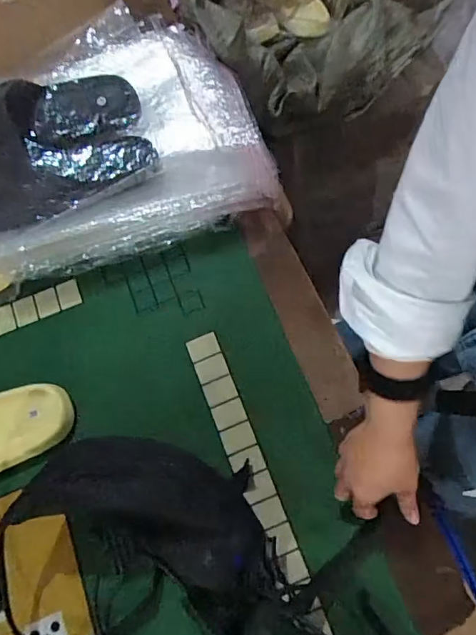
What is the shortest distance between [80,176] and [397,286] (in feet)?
1.411

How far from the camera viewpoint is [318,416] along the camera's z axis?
1.880 ft

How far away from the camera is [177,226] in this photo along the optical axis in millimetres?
622

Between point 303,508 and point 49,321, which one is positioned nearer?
point 303,508

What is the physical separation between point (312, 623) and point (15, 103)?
677mm

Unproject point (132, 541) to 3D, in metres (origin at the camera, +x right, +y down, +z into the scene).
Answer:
(-0.114, 0.244, 0.525)

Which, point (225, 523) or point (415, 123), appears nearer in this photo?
point (225, 523)

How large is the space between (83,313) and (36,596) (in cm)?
32.9

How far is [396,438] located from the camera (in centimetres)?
40.6

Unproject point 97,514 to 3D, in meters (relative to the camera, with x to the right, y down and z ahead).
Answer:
(-0.152, 0.214, 0.524)

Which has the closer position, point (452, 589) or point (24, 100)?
point (452, 589)

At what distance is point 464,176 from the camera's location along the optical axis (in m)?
0.265

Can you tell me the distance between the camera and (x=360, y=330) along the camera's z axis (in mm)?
377

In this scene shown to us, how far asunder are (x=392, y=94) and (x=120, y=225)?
57.7 centimetres

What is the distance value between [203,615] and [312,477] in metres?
0.184

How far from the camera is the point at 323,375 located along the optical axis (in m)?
0.590

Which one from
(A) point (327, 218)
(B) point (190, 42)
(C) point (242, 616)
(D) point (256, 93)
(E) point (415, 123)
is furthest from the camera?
(A) point (327, 218)

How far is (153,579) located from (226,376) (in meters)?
0.236

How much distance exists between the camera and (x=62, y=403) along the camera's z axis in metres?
0.590

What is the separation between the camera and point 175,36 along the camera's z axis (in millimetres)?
704

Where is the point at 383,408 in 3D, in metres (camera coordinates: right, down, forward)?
(0.126, 0.078, 0.406)

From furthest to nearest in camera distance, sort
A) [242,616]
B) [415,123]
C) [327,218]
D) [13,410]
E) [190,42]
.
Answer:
[327,218]
[415,123]
[190,42]
[13,410]
[242,616]

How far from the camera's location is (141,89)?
673 mm
